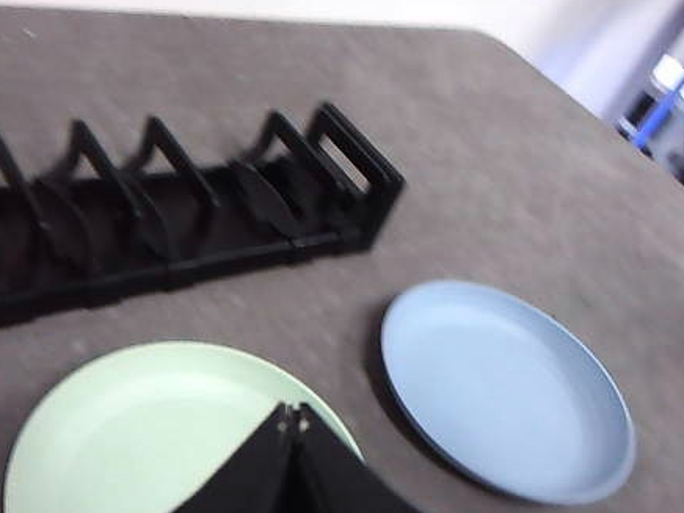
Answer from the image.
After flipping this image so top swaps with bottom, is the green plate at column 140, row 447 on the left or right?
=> left
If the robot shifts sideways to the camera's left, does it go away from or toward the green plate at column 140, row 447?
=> toward
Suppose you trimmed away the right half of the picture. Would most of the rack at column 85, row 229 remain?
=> yes
